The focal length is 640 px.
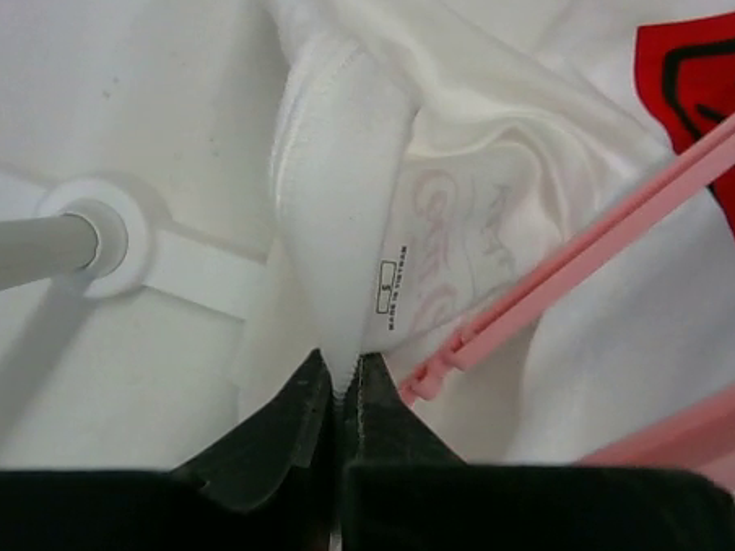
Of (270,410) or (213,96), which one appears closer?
(270,410)

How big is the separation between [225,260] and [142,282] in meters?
0.041

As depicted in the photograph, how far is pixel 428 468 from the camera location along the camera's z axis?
0.034 m

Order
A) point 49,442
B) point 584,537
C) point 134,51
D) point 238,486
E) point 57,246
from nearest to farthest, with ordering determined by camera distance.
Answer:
point 584,537 < point 238,486 < point 57,246 < point 134,51 < point 49,442

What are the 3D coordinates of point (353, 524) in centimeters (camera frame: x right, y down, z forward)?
(-0.1, 1.6, 3.9)

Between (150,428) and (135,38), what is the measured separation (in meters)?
0.194

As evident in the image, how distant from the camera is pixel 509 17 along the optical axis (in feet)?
0.951

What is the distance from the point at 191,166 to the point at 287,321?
3.47 inches

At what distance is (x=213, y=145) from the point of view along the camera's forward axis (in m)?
0.307

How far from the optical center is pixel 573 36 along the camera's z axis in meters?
0.283

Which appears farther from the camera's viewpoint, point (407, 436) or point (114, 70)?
point (114, 70)

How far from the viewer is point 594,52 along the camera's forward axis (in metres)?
0.281

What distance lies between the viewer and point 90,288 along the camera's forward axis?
290 mm

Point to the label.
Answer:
[391,293]

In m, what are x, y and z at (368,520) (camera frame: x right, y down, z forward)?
(0.000, 0.014, 0.036)

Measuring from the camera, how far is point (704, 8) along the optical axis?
282mm

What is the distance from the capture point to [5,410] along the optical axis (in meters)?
0.330

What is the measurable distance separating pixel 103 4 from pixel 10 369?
0.189 m
